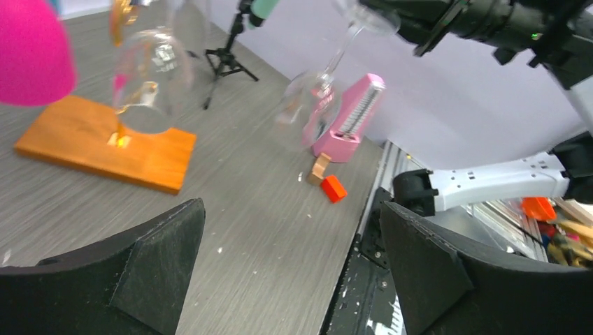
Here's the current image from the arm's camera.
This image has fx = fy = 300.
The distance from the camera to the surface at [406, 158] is 85 cm.
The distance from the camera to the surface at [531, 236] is 92 cm.
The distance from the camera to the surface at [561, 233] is 110 cm.
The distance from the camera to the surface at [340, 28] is 74 cm.
